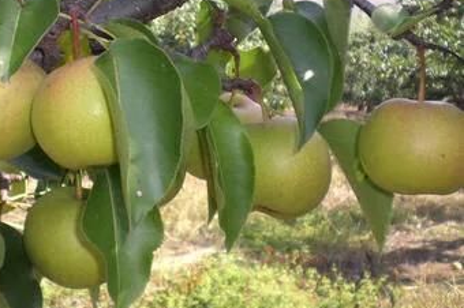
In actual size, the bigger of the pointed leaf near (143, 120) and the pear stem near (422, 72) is the pointed leaf.
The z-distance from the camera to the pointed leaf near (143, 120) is sixty-seven centimetres.
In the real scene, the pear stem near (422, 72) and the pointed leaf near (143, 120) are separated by twenty-seven centimetres, point to point.
